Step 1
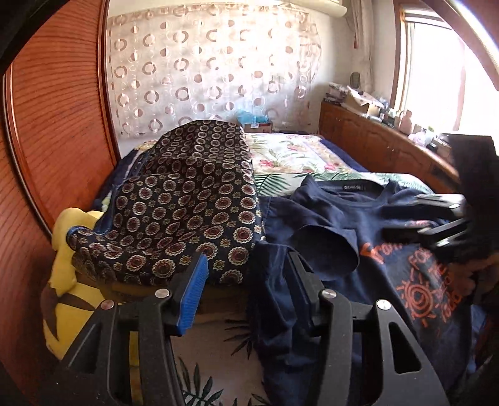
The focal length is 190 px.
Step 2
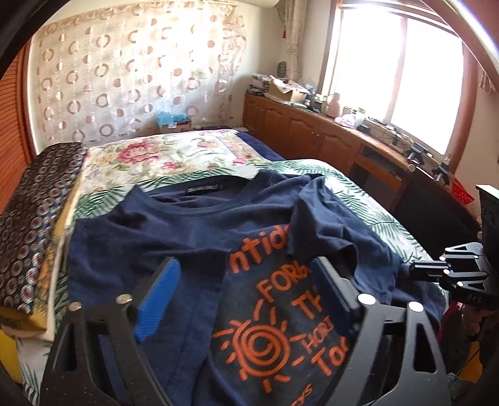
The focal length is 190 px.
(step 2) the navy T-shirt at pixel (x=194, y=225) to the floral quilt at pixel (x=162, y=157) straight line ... 85.0 cm.
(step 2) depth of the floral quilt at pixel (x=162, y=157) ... 93.5 cm.
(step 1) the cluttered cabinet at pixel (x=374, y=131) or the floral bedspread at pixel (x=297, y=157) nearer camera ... The floral bedspread.
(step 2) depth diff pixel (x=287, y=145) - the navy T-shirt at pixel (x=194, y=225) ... 140.3 cm.
